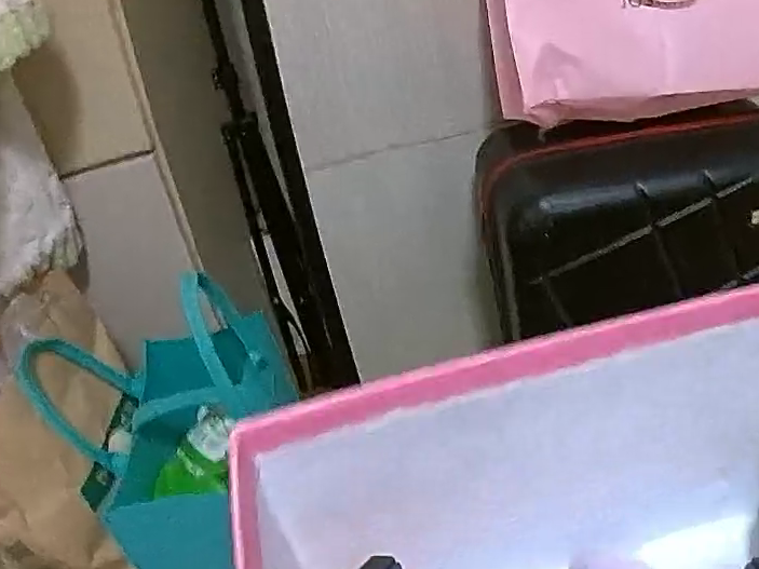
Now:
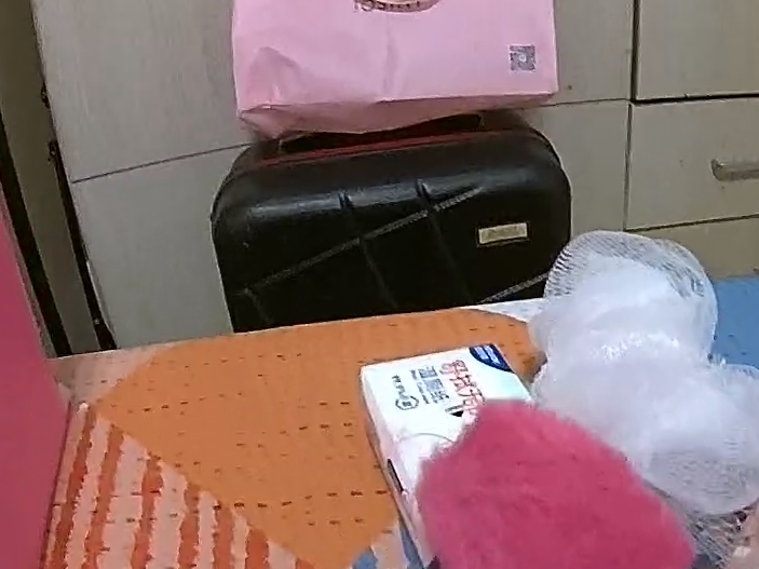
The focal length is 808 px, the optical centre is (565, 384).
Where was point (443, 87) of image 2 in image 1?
[710, 81]
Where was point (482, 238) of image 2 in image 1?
[754, 219]
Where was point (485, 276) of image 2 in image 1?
[749, 254]
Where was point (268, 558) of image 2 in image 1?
out of view
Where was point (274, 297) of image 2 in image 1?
[572, 284]
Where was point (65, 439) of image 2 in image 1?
out of view
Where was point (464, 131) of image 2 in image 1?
[715, 115]
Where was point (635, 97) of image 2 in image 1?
out of view
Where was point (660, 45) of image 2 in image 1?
out of view
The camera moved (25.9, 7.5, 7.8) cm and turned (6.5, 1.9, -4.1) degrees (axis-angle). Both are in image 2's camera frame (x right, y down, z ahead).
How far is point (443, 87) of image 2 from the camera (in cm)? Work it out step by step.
Match in image 1: (710, 81)
Lens distortion: too large to triangulate
Depth ≈ 73.2 cm
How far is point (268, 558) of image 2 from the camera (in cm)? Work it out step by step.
Match in image 1: out of view, so can't triangulate
Depth ≈ 19.5 cm
